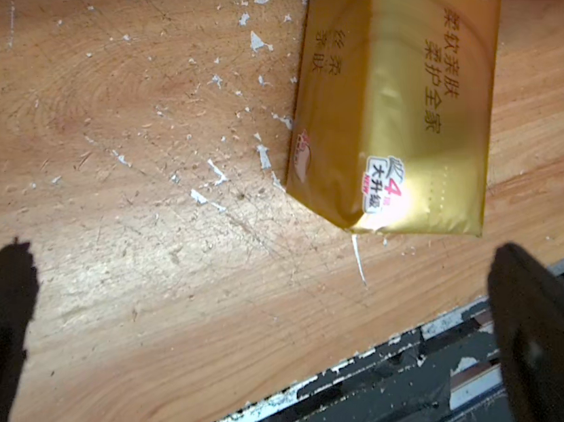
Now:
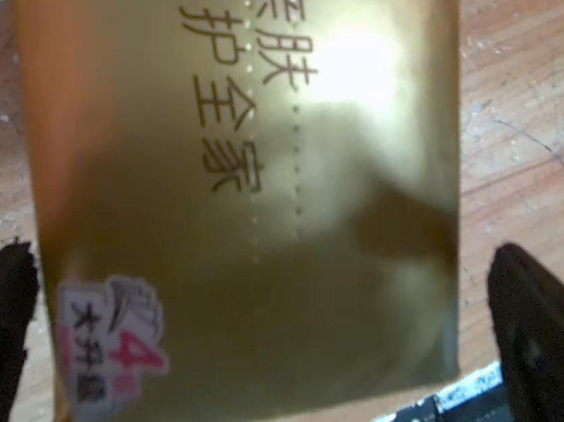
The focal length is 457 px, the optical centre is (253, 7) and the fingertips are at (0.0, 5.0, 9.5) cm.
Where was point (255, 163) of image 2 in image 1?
[439, 122]
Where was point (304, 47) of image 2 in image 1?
[456, 85]
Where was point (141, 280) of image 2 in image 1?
[399, 159]
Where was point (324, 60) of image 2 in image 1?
[461, 91]
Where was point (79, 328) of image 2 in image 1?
[374, 175]
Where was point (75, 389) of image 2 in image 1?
[368, 201]
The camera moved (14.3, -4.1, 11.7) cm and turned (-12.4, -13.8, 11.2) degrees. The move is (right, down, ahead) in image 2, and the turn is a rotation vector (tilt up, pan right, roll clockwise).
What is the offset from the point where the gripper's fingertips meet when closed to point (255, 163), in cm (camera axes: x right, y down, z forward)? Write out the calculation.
Same point in image 1: (439, 122)
Lens distortion: small
Without the rotation = (439, 122) rotated by (12.4, 13.8, -11.2) degrees = (590, -24)
Shift in x = 590 - 255 = 335 px
Pixels from centre = 590 - 253 = 337 px
Depth = (focal length × move right - pixels from centre × move ahead) / shift = (457 × 14.3 - 337 × 11.7) / 335 = (6535.1 - 3942.9) / 335 = 2592.2 / 335 = 7.7 cm
Right of the camera ≈ 0.0 cm
Down from the camera ≈ 2.5 cm
From the fingertips = (right, down, depth) - fingertips = (0.0, 2.5, 7.7) - (0.0, 5.0, 9.5) = (0.0, -2.5, -1.8) cm
Is that point where the fingertips would close? no
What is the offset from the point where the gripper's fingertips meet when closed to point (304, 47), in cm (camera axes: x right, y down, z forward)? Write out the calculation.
Same point in image 1: (456, 85)
Lens distortion: small
Without the rotation = (456, 85) rotated by (12.4, 13.8, -11.2) degrees = (609, -69)
Shift in x = 609 - 304 = 305 px
Pixels from centre = 609 - 253 = 356 px
Depth = (focal length × move right - pixels from centre × move ahead) / shift = (457 × 14.3 - 356 × 11.7) / 305 = (6535.1 - 4165.2) / 305 = 2369.9 / 305 = 7.8 cm
Right of the camera = (x - centre x) × depth / focal length = (304 - 253) × 7.8 / 457 = 0.9 cm
Down from the camera = (y - centre y) × depth / focal length = (47 - 7) × 7.8 / 457 = 0.7 cm
From the fingertips = (right, down, depth) - fingertips = (0.9, 0.7, 7.8) - (0.0, 5.0, 9.5) = (0.9, -4.3, -1.7) cm
Is that point where the fingertips would close? no
